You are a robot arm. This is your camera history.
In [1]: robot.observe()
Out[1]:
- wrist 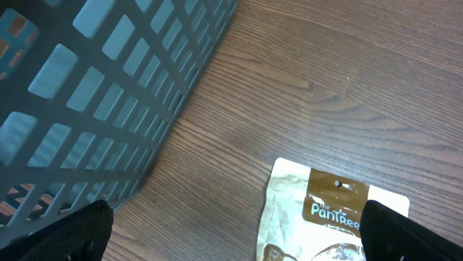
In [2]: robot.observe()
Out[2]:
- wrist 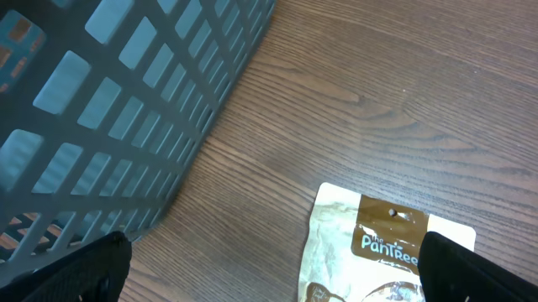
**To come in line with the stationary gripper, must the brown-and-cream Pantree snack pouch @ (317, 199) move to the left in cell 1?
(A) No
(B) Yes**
(B) Yes

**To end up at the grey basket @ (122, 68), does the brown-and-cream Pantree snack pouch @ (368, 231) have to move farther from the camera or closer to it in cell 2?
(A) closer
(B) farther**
(A) closer

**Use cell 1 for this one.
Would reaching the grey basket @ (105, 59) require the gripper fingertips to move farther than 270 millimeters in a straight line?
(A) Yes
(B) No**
(B) No

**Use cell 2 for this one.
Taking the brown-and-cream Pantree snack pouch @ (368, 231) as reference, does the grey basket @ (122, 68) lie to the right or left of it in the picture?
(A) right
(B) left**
(B) left

